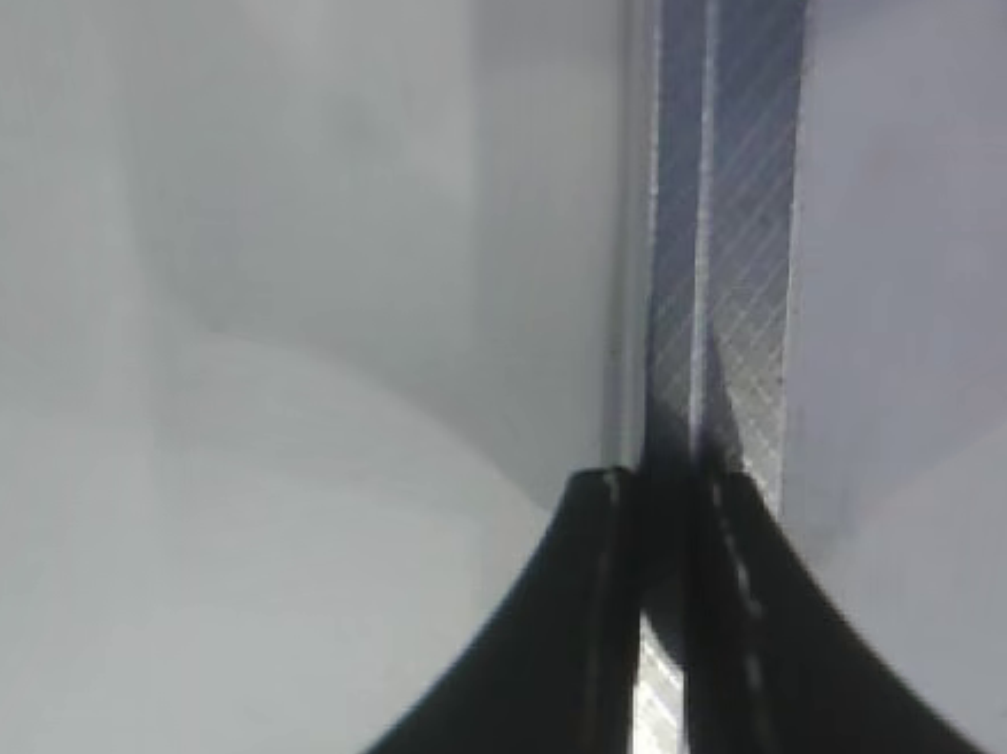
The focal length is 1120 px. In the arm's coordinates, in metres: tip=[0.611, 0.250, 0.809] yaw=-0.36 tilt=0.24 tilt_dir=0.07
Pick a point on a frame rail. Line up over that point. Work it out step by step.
Frame rail: at (732, 159)
Spot straight below the gripper: (653, 533)
Error right in the image ≈ 0.005 m
Error up in the image ≈ 0.044 m
Image right, in the arm's axes = (cos(yaw), sin(yaw)) = (cos(-0.36), sin(-0.36)) = (0.936, -0.352)
Image up, in the arm's axes = (-sin(yaw), cos(yaw)) = (0.352, 0.936)
Move = error right × image right + error up × image up = 0.005 × (0.936, -0.352) + 0.044 × (0.352, 0.936) = (0.020, 0.039) m
Goal = tip + move = (0.611, 0.250) + (0.020, 0.039) = (0.631, 0.289) m
Length of the move = √(0.020² + 0.039²) = 0.044 m
Lined up before moving (within 0.02 m)? 0.044 ≥ 0.02, so no
